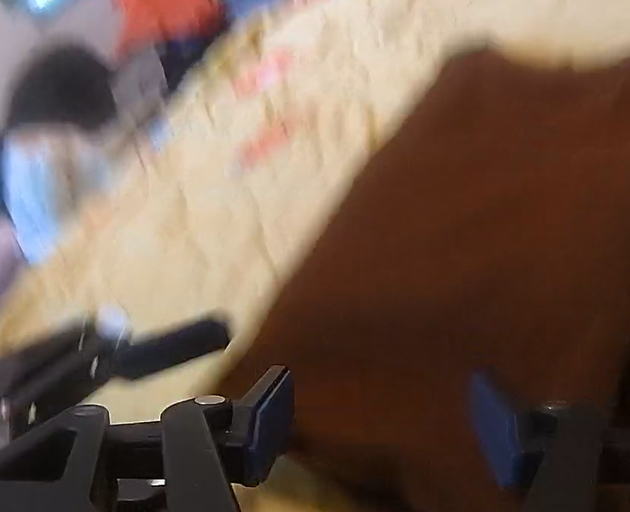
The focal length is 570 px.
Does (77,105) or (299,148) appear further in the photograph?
(77,105)

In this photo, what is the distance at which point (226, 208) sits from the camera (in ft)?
1.61

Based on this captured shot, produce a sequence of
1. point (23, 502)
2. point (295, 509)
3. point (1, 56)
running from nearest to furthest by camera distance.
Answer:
point (23, 502) < point (295, 509) < point (1, 56)

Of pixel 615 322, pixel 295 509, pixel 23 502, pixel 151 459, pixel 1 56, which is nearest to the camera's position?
pixel 23 502

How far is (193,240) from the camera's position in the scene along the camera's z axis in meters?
0.49

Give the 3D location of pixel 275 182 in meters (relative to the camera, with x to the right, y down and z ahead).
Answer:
(-0.033, -0.061, 0.465)

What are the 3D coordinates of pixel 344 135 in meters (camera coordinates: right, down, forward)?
(0.022, -0.096, 0.444)

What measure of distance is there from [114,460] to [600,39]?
1.228 feet

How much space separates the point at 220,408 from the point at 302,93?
504 millimetres

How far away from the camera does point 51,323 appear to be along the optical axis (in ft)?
1.86

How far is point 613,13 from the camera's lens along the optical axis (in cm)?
33.7

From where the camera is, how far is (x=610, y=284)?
158 millimetres

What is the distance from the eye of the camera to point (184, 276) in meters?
0.46

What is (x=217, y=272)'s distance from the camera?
0.43 metres

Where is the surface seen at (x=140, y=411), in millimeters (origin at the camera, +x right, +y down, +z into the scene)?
(-119, 104, 361)

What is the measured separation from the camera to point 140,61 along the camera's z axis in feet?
3.67

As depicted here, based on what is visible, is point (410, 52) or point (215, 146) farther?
point (215, 146)

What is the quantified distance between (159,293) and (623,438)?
42.4cm

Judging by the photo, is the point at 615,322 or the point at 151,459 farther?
the point at 615,322

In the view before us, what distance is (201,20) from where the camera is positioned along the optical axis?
1.47m

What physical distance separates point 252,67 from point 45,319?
424mm

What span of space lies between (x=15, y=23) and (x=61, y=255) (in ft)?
5.84

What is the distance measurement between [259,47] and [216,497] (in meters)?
0.80
